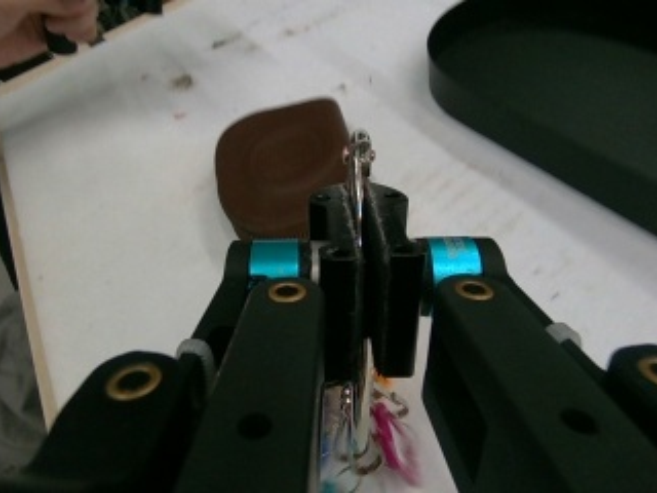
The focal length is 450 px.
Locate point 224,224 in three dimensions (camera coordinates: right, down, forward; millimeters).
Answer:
(-65, -13, 278)

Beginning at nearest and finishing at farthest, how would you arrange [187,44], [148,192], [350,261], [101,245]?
[350,261], [101,245], [148,192], [187,44]

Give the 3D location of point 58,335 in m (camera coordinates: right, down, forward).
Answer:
(-0.155, 0.051, 0.250)

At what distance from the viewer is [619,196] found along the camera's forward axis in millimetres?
218

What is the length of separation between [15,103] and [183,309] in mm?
366

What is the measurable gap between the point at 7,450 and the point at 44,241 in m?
0.148

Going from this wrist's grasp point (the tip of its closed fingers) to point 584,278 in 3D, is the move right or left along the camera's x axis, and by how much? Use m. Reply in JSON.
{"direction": "right", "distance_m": 0.113}

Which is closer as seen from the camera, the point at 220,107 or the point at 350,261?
the point at 350,261

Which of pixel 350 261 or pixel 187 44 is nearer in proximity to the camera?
pixel 350 261

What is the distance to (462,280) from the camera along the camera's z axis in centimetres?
7.5

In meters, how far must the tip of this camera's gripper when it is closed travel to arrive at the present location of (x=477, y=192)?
0.166

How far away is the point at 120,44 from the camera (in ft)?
1.601

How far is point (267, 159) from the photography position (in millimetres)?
266

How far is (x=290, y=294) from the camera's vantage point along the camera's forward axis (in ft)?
0.242

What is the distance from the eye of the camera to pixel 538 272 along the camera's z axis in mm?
216

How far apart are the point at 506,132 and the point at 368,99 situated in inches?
4.32

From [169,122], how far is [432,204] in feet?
0.771

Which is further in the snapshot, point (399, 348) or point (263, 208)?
point (263, 208)

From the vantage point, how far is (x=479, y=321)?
6.5cm

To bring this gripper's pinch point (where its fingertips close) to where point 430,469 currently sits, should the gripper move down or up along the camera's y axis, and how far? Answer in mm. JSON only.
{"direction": "down", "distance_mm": 80}

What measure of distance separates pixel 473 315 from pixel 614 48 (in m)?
0.333

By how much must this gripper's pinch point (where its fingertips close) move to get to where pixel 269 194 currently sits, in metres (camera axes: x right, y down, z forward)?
(-0.039, -0.036, 0.137)

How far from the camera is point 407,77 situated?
339 mm

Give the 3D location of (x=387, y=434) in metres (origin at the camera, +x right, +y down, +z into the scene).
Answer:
(0.024, 0.077, 0.182)

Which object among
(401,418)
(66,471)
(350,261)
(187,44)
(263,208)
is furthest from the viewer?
(187,44)

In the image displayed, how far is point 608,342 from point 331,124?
0.612ft

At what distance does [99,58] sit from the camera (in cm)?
47.6
